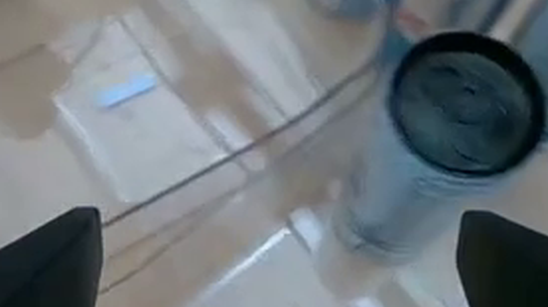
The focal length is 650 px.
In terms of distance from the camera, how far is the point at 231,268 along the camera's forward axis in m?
0.360

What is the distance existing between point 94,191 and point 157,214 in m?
0.041

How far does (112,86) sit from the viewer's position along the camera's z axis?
0.395 meters

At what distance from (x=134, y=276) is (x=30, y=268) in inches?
11.34

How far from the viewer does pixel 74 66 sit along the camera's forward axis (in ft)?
1.311

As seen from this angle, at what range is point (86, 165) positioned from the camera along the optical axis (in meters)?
0.377

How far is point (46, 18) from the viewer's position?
0.411m

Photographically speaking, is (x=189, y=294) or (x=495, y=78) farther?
(x=189, y=294)

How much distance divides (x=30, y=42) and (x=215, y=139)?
0.458 feet

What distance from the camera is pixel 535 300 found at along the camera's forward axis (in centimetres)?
8.9

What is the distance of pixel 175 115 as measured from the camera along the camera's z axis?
0.389 m

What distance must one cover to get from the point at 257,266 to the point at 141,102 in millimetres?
123

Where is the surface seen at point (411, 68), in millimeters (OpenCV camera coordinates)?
(48, -30, 230)

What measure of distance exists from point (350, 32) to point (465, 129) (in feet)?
0.656

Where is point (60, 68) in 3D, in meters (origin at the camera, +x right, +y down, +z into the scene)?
(-0.137, -0.054, 0.399)

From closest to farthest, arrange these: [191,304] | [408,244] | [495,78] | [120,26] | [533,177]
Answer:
[495,78]
[408,244]
[191,304]
[533,177]
[120,26]

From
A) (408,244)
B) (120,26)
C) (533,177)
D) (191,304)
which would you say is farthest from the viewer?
(120,26)

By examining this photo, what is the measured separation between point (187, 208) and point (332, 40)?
140 mm

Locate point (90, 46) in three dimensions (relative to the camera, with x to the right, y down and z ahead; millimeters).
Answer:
(-119, -69, 404)

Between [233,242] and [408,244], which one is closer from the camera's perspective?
[408,244]

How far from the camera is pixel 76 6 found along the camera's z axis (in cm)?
41.4

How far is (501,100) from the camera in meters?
0.226
